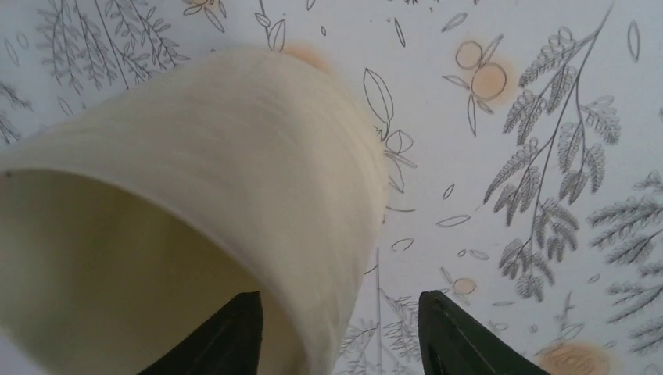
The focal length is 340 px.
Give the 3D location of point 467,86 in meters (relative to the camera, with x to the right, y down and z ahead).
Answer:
(0.045, -0.034, 0.113)

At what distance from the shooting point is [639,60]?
98 millimetres

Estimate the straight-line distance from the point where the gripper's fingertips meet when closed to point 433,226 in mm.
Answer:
64

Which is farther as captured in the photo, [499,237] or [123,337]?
[499,237]

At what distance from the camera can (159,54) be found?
138 millimetres

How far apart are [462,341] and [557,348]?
127mm

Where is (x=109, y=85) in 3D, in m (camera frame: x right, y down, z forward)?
(-0.101, -0.046, 0.151)

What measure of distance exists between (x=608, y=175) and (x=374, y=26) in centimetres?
9.4

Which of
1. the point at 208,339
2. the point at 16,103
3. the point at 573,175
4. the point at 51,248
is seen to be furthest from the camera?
the point at 16,103

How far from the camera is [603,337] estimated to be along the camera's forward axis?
0.144m

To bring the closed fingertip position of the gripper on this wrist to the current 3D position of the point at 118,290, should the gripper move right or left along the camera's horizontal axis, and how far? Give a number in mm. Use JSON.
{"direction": "left", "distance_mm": 75}

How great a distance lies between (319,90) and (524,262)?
107 millimetres

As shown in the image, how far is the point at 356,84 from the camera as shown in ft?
0.402

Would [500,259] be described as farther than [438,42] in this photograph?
Yes

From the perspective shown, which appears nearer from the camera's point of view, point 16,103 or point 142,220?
point 142,220

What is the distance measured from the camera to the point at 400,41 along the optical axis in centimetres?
11.2

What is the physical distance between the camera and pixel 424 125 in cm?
12.3

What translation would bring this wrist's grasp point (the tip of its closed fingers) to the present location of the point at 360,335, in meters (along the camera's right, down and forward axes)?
(0.013, 0.047, 0.089)

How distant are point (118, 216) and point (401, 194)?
104mm

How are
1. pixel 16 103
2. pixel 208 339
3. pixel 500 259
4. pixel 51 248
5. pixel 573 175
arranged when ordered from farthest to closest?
1. pixel 16 103
2. pixel 500 259
3. pixel 573 175
4. pixel 51 248
5. pixel 208 339

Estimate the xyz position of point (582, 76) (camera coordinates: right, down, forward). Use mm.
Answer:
(77, -34, 103)

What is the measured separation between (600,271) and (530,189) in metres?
0.046

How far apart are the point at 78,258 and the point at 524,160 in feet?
0.496

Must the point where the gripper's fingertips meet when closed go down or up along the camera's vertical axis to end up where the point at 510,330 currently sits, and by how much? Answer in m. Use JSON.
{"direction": "down", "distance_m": 0.033}

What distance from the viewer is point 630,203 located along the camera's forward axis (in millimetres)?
116

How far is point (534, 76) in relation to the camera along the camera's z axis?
107mm

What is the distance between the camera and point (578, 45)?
0.328ft
